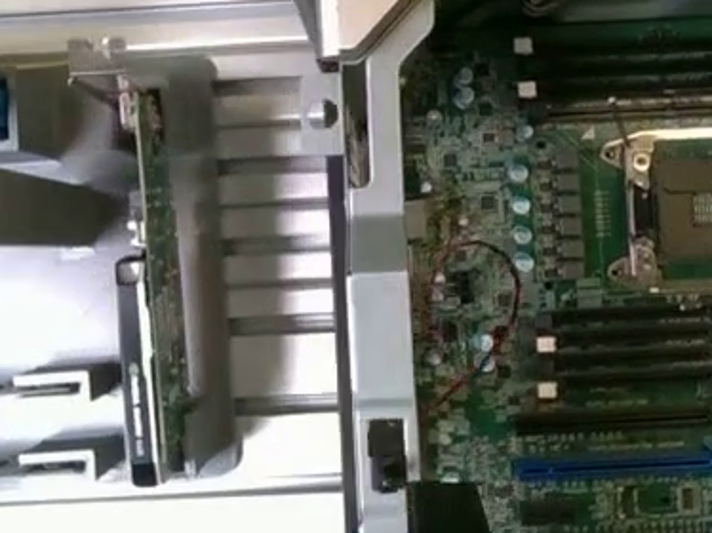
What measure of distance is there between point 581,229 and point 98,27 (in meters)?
0.263

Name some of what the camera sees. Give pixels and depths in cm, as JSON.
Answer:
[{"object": "tray", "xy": [23, 271], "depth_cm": 37.4}, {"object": "motherboard", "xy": [535, 233], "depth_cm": 35.2}]

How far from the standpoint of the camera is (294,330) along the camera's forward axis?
1.250ft

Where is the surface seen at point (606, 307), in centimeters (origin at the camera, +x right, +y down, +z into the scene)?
(11.8, 1.9, 35.0)

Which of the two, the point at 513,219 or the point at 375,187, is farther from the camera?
the point at 513,219

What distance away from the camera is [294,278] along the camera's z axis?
0.381 meters

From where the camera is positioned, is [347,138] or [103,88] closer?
[347,138]

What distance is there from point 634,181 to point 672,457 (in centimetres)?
12.9

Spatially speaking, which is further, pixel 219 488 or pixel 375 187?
pixel 219 488

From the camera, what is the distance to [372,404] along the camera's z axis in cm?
20.5

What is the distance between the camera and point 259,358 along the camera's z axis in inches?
15.01

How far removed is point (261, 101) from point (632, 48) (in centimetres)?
18.4

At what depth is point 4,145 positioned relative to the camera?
1.106 feet

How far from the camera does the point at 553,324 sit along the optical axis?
1.143 ft

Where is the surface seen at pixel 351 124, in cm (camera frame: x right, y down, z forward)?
(-0.1, -4.2, 22.1)

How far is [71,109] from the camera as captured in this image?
372 millimetres

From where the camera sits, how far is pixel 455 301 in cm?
35.4

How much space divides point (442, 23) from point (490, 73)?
0.035m
